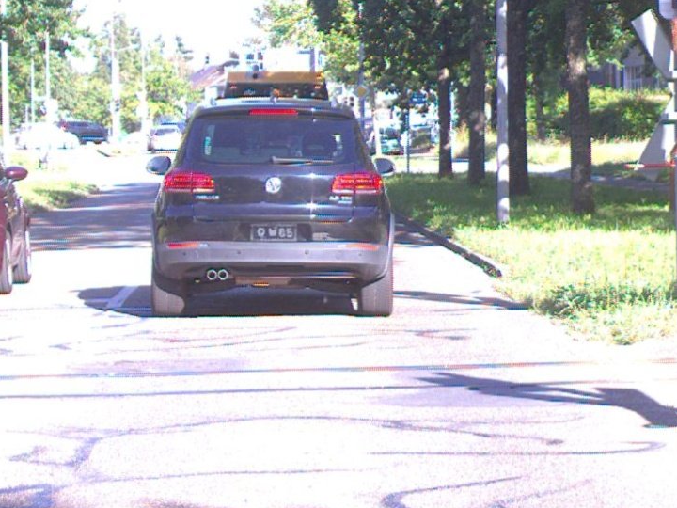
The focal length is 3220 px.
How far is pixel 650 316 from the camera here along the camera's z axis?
2214 centimetres

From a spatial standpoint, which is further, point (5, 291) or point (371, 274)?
point (5, 291)

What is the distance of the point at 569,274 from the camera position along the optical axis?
2912 centimetres

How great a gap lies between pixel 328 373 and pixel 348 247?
4485mm

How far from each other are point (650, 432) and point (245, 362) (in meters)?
4.85

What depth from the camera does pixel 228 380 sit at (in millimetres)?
18499

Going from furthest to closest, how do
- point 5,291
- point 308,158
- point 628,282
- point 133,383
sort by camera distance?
point 5,291, point 628,282, point 308,158, point 133,383

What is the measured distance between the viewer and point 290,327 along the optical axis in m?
22.7

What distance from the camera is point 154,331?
22.7 meters

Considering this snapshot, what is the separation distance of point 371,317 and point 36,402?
7074mm

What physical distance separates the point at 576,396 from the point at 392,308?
6.77 m

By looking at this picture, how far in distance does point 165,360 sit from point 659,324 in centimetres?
351

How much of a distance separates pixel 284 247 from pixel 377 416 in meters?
7.35

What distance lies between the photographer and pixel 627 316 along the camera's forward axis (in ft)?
74.8

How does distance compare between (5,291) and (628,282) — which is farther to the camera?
(5,291)

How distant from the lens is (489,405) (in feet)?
54.8

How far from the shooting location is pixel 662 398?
16823 millimetres

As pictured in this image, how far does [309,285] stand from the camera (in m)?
23.9

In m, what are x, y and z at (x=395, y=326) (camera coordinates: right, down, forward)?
(0.40, 0.51, 22.78)

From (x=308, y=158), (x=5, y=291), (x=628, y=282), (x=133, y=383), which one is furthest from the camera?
(x=5, y=291)

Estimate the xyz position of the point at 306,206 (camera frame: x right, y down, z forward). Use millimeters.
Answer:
(-237, -345, 23369)

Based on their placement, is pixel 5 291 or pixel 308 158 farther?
pixel 5 291

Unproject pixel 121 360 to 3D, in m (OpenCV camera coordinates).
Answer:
(-1.34, 0.66, 20.07)
